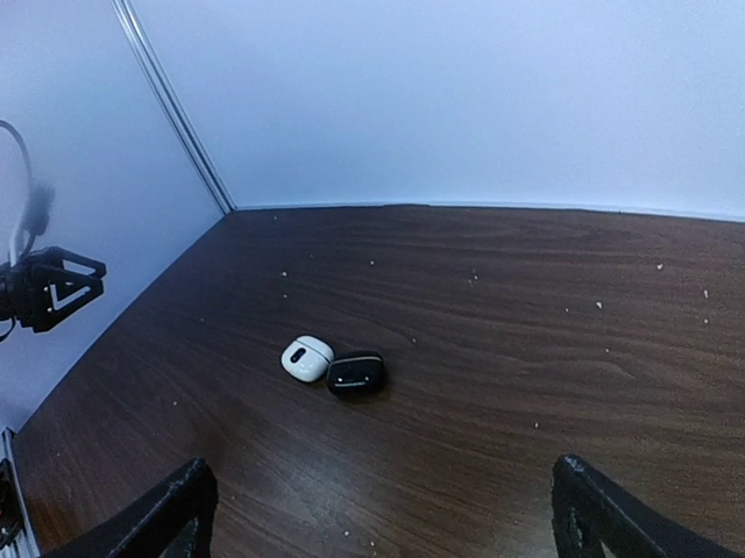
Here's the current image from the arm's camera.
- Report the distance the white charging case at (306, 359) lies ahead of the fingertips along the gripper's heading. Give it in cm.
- About 24.9 centimetres.
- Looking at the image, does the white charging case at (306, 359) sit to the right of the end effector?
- No.
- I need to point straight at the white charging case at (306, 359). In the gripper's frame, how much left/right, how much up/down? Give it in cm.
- 7.2 centimetres to the left; 13.8 centimetres down.
